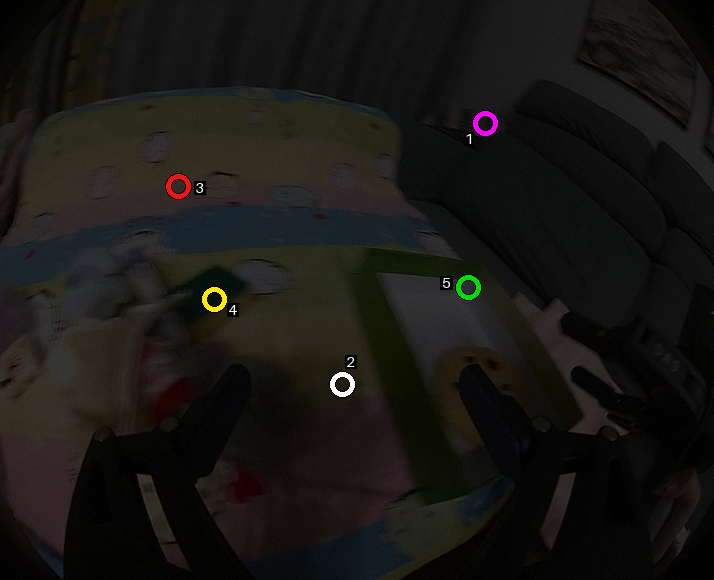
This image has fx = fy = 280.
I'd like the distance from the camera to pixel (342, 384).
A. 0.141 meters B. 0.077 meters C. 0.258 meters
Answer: C. 0.258 meters
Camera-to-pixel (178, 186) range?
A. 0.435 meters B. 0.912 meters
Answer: A. 0.435 meters
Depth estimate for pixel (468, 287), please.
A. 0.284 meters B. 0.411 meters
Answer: B. 0.411 meters
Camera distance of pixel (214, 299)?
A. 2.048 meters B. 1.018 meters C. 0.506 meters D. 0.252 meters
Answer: D. 0.252 meters
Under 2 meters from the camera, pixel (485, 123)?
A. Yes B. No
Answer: A. Yes
